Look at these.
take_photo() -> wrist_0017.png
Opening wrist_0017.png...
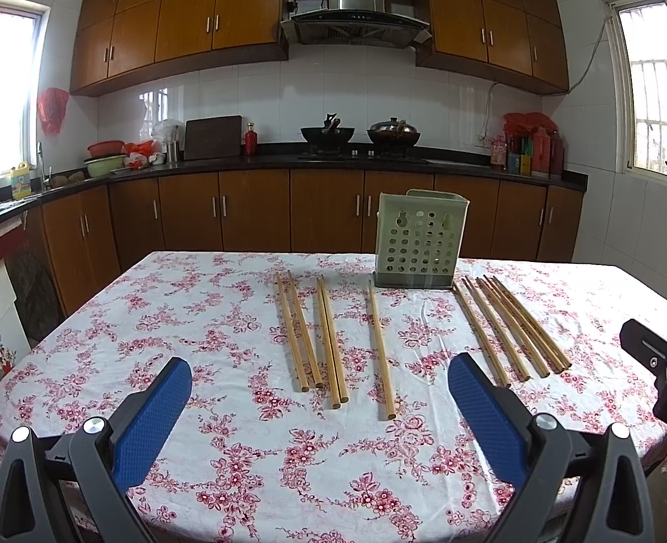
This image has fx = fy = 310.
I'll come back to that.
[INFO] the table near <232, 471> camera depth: 7.0 in
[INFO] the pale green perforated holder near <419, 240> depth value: 17.3 in
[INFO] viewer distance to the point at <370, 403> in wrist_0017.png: 9.9 in
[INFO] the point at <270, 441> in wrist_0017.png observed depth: 8.2 in
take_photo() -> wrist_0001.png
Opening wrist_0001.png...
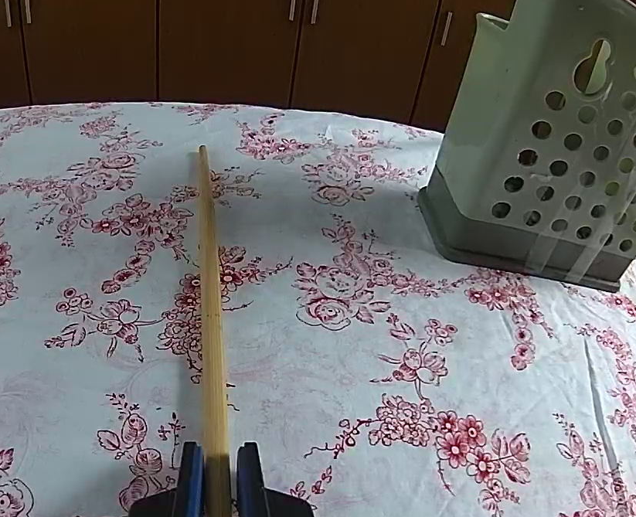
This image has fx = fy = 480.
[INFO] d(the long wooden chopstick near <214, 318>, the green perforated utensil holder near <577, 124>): 6.5 in
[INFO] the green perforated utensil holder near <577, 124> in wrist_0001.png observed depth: 6.8 in
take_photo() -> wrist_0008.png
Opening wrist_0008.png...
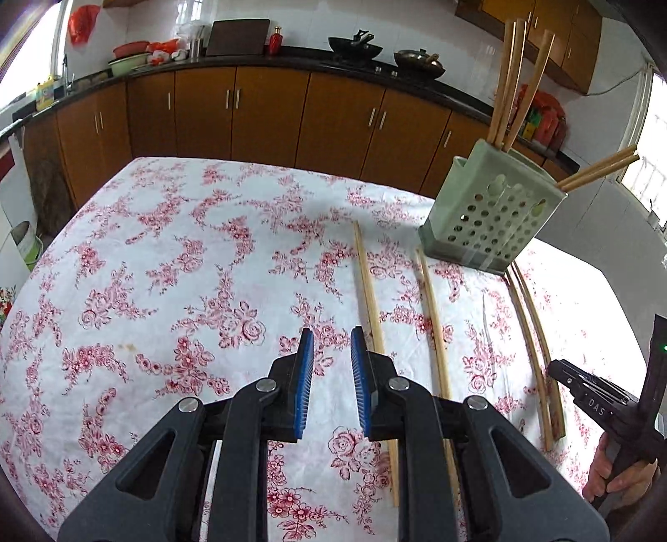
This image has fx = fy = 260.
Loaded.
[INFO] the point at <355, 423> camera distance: 5.6 in
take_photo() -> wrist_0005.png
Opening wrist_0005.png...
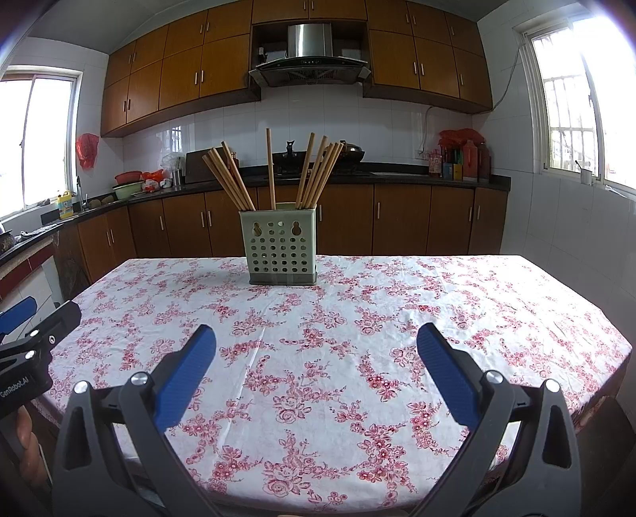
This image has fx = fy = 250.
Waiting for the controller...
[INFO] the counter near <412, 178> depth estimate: 58.6 in
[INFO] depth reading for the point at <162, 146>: 73.8 in
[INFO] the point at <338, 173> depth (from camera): 63.2 in
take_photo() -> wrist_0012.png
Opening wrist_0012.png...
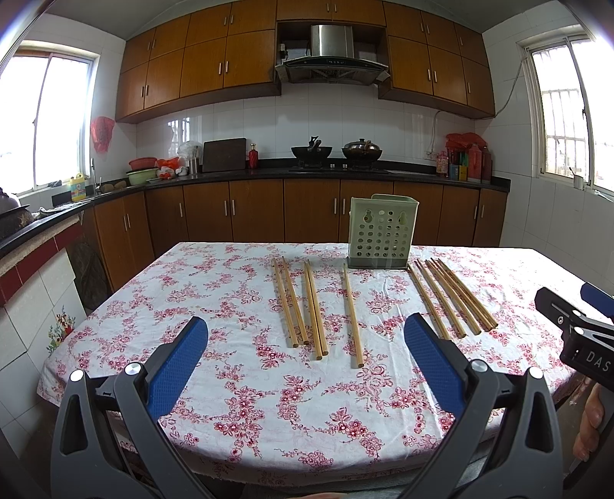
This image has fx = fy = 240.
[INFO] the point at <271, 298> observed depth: 14.5 in
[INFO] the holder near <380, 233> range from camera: 17.5 in
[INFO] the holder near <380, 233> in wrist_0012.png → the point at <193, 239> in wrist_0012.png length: 62.5 in
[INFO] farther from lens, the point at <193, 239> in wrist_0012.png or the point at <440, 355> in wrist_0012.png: the point at <193, 239> in wrist_0012.png
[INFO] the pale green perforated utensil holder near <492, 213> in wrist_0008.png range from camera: 8.8 in
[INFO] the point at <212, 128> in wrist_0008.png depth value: 45.4 in
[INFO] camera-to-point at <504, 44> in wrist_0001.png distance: 6.7 in
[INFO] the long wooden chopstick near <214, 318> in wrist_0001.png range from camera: 6.2 in
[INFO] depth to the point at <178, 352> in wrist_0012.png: 3.2 in
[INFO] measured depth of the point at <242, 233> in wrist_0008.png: 9.4 in
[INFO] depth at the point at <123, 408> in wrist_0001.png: 5.0 in
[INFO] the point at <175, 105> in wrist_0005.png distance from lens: 55.7 in
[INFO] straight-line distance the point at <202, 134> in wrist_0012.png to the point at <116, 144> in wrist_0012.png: 37.3 in
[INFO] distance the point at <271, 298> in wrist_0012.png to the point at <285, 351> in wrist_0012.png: 4.8 in
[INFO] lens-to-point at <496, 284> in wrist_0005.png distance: 16.7 in
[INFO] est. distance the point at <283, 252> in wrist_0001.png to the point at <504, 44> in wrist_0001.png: 5.0 in
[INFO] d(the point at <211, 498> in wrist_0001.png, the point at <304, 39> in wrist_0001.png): 51.2 in
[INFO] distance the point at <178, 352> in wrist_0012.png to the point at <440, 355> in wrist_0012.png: 4.1 in
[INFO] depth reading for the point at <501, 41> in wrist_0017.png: 53.5 in
